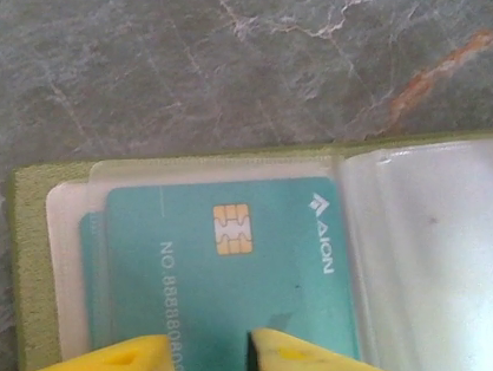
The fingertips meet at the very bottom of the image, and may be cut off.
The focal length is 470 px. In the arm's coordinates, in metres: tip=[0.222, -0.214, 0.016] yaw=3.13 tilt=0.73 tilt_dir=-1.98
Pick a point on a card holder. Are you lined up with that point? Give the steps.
Card holder: at (31, 254)
Where the gripper would land, going straight down: (199, 354)
Error right in the picture ≈ -0.034 m
Error up in the picture ≈ 0.021 m
Picture right, in the arm's axes = (cos(yaw), sin(yaw)) = (cos(3.13), sin(3.13)) = (-1.000, 0.012)
Picture up, in the arm's axes = (-sin(yaw), cos(yaw)) = (-0.012, -1.000)
Move = error right · picture right + error up · picture up = -0.034 · (-1.000, 0.012) + 0.021 · (-0.012, -1.000) = (0.034, -0.021) m
Target = tip + move = (0.222, -0.214) + (0.034, -0.021) = (0.256, -0.235) m
Distance to move = √(0.034² + (-0.021)²) = 0.040 m
Lined up (within 0.02 m)? 0.040 ≥ 0.02, so no
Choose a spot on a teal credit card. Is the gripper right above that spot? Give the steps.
Teal credit card: at (229, 279)
Where the gripper would land, going straight down: (199, 354)
Error right in the picture ≈ 0.007 m
Error up in the picture ≈ 0.015 m
Picture right, in the arm's axes = (cos(yaw), sin(yaw)) = (cos(3.13), sin(3.13)) = (-1.000, 0.012)
Picture up, in the arm's axes = (-sin(yaw), cos(yaw)) = (-0.012, -1.000)
Move = error right · picture right + error up · picture up = 0.007 · (-1.000, 0.012) + 0.015 · (-0.012, -1.000) = (-0.007, -0.015) m
Target = tip + move = (0.222, -0.214) + (-0.007, -0.015) = (0.215, -0.229) m
Distance to move = √((-0.007)² + (-0.015)²) = 0.017 m
Lined up (within 0.02 m)? 0.017 < 0.02, so yes
